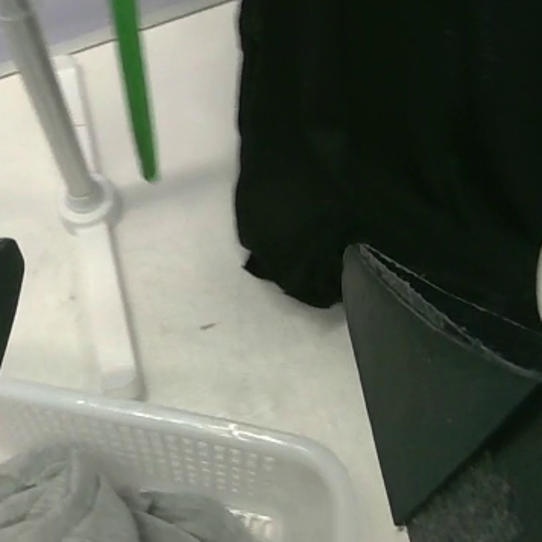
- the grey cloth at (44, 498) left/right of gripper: left
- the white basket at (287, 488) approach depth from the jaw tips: 12 mm
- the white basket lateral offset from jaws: 62 mm to the right
